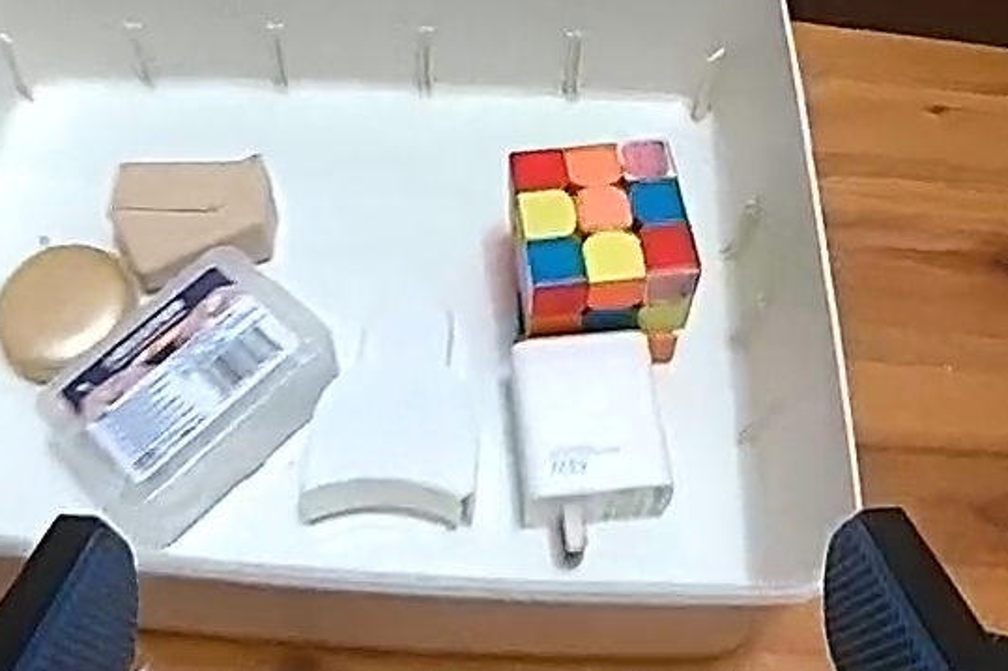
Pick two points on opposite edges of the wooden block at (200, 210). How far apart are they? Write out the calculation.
True span ≈ 5.8 cm
Opposite edges: (114, 232), (272, 193)
Span in pixels = √((272 - 114)² + (232 - 193)²) = 163 px
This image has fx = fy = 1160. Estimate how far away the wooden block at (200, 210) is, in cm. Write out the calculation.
Depth = focal length · true span / span in pixels = 1160 · 5.8 / 163 = 41.3 cm
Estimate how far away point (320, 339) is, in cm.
35.9
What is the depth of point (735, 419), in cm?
37.4
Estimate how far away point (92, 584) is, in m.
0.103
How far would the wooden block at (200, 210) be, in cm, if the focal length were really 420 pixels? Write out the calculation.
Depth = focal length · true span / span in pixels = 420 · 5.8 / 163 = 14.9 cm
